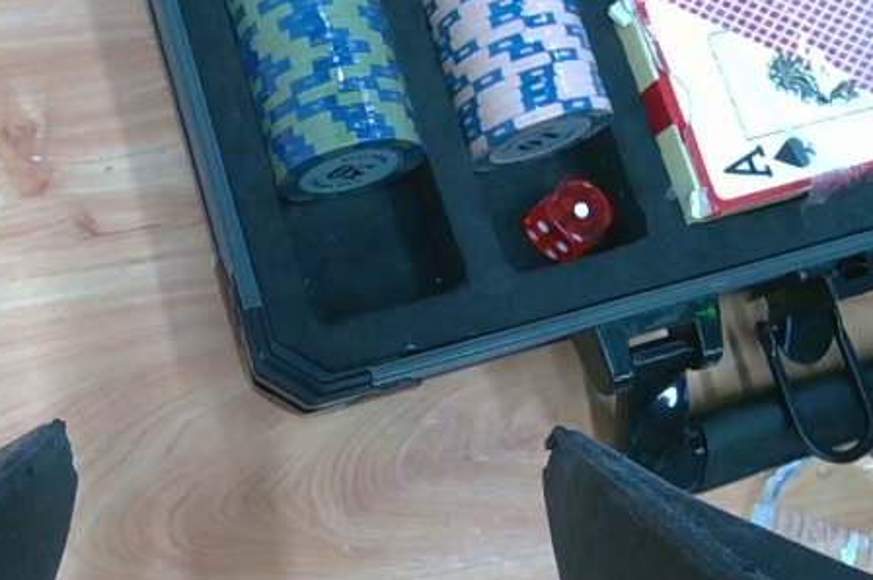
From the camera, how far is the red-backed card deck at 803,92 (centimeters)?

22.7 cm.

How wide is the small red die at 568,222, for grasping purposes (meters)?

0.022 m.

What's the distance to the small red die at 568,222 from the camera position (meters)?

0.226 m.

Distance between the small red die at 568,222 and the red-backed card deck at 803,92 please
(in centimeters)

7.4 cm.

